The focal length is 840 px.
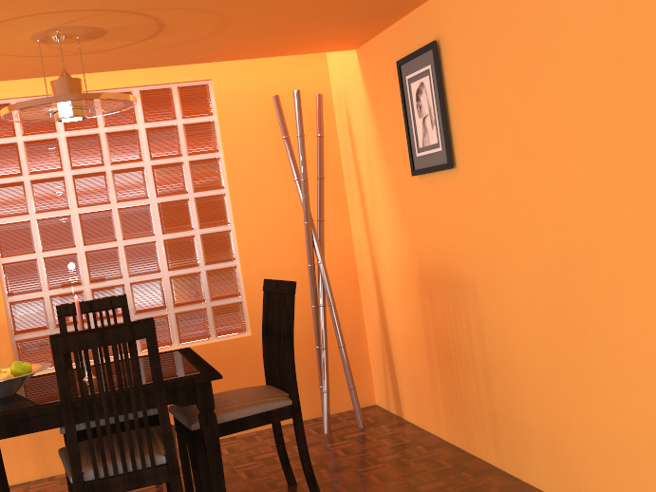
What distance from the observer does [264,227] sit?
4.12 m

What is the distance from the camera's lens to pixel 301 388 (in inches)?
164

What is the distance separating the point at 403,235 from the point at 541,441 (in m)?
1.16

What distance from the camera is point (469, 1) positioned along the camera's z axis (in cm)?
276

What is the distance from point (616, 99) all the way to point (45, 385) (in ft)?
6.62

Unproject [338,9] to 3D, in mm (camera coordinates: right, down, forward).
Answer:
(37, -830, 2976)

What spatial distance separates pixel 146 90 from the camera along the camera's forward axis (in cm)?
397

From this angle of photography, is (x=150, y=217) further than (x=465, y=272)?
Yes

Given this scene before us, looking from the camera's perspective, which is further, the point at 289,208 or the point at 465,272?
the point at 289,208

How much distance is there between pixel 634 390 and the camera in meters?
2.22

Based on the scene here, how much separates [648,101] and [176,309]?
2.57 m

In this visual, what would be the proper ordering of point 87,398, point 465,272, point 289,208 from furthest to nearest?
1. point 289,208
2. point 465,272
3. point 87,398

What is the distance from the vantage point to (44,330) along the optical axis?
3829 millimetres

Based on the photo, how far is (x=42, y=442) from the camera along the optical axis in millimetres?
3816

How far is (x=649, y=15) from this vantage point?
197cm

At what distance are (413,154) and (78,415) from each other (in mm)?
1613

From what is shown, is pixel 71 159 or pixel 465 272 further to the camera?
pixel 71 159

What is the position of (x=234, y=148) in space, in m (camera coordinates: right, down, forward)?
(-0.45, -0.47, 4.07)

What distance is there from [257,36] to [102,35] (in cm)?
62

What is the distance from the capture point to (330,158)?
13.8 ft

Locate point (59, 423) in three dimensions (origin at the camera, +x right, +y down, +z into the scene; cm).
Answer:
(-80, 53, 251)

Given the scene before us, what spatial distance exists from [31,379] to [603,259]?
2003 mm

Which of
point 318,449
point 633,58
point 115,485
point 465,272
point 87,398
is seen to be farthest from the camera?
point 318,449
